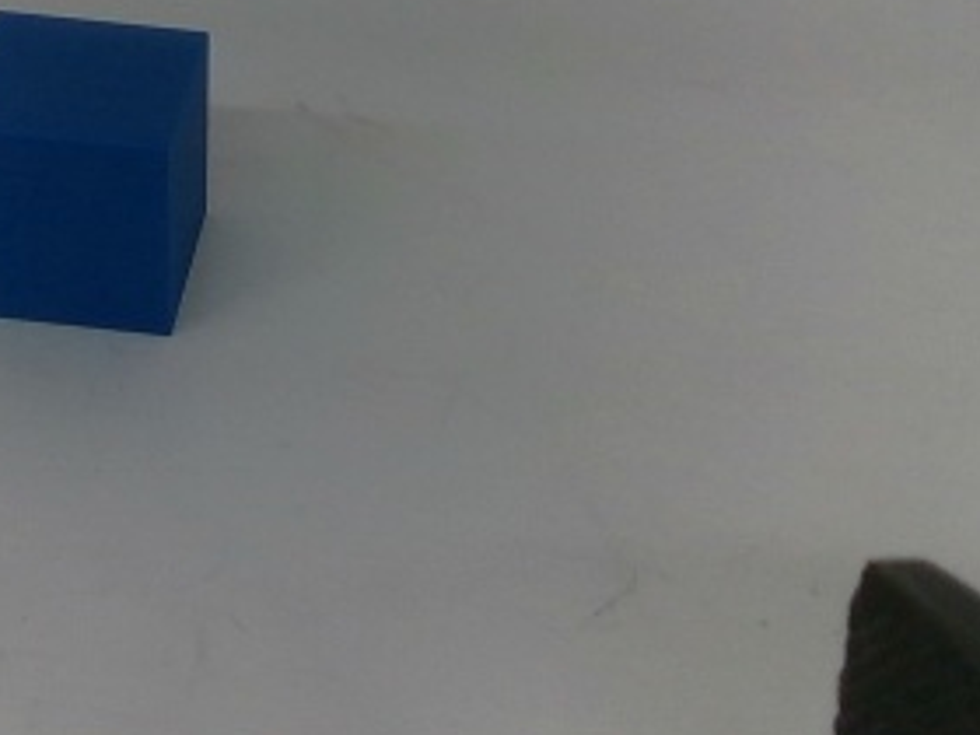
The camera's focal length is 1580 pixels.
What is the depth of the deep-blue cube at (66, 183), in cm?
37.2
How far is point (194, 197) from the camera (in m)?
0.382
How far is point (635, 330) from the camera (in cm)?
38.2
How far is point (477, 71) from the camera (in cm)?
47.5
